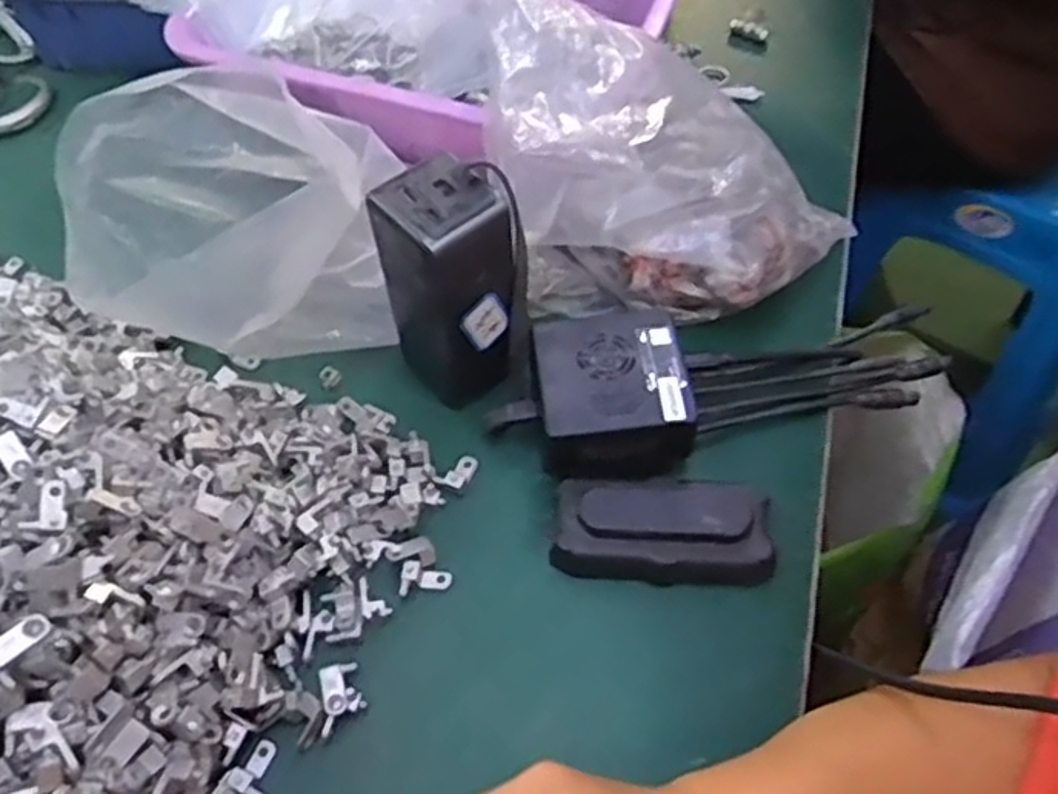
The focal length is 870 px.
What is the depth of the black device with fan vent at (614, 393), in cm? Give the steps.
Opposite edges: (615, 312), (615, 477)
Physical span: about 8.7 cm
Apparent span = 477 - 312 = 165 px
Distance = focal length * physical span / apparent span = 870 * 8.7 / 165 = 45.9 cm
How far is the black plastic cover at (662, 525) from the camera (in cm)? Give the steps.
Opposite edges: (551, 544), (773, 544)
Physical span: about 11.0 cm
Apparent span = 773 - 551 = 222 px
Distance = focal length * physical span / apparent span = 870 * 11.0 / 222 = 43.1 cm
